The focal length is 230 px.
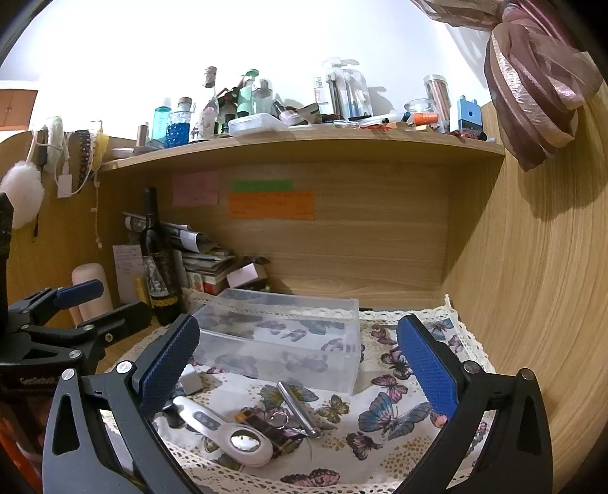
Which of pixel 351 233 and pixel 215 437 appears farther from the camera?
pixel 351 233

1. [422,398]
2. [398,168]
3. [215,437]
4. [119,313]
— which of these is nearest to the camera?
[119,313]

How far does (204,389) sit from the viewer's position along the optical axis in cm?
27.1

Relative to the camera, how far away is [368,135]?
26.2cm

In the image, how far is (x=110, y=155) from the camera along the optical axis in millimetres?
364

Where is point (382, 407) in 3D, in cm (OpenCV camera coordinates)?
(11.0, 20.1, 24.0)

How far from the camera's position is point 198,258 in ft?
1.56

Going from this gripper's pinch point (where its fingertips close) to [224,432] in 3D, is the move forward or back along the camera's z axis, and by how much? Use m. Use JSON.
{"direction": "forward", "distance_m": 0.052}

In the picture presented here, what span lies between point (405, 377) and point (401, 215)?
334 mm

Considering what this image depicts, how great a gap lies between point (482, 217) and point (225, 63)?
0.72 metres

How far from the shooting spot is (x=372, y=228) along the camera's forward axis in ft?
1.63

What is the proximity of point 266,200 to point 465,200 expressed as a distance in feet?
1.42

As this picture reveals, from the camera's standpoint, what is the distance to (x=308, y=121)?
0.27 metres

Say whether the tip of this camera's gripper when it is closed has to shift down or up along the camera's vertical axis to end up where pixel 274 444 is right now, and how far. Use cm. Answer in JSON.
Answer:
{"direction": "down", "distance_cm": 16.9}

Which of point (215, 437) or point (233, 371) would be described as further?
point (233, 371)

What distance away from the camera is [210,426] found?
0.19 meters

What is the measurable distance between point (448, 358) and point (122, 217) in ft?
2.08

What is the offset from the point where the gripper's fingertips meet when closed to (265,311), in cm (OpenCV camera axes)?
(-6.9, 8.8, 35.4)

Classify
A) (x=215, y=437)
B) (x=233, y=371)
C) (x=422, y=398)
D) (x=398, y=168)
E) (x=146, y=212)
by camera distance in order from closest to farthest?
(x=215, y=437) → (x=422, y=398) → (x=233, y=371) → (x=146, y=212) → (x=398, y=168)

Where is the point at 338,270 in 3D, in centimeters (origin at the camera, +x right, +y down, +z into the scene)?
(9.3, 4.2, 53.4)

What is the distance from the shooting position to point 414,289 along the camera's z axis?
508mm

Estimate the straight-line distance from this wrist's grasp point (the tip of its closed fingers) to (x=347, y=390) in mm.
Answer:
218

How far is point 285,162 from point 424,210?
1.076ft

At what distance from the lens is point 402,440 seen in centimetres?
18.2

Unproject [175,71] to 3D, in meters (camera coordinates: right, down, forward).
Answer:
(-0.386, -0.569, 0.497)

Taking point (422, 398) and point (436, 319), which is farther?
point (436, 319)

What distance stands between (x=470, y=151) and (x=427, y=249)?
27.2 cm
